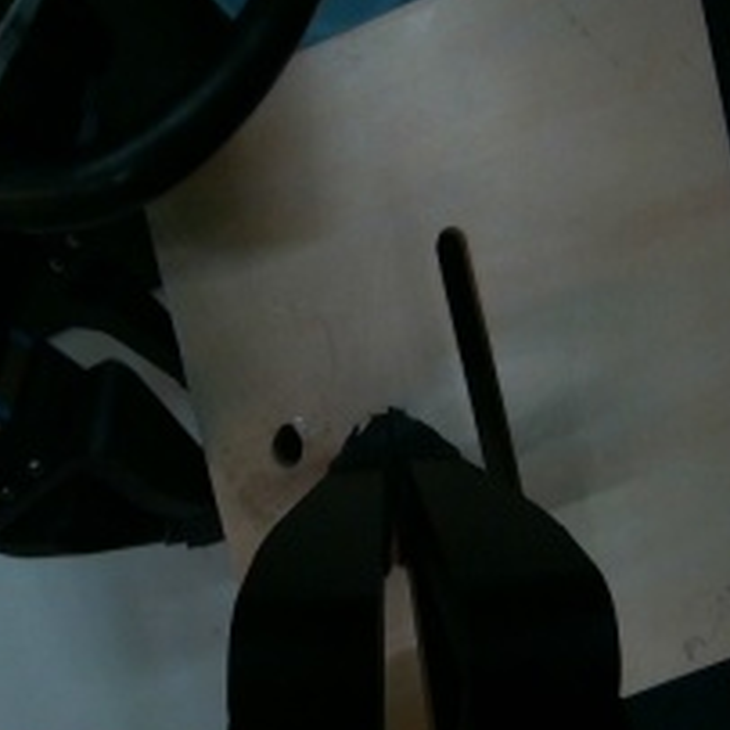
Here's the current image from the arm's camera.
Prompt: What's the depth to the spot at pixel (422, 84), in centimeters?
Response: Roughly 15.7 cm from the viewpoint.

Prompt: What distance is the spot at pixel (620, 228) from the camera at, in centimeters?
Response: The spot at pixel (620, 228) sits about 15.8 cm away.

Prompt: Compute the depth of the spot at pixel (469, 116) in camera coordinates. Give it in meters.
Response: Estimated at 0.157 m.

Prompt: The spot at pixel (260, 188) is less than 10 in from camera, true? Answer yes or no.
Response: Yes.

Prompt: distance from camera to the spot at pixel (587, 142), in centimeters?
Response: About 15.7 cm.

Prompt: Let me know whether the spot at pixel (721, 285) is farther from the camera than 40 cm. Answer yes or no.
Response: No.

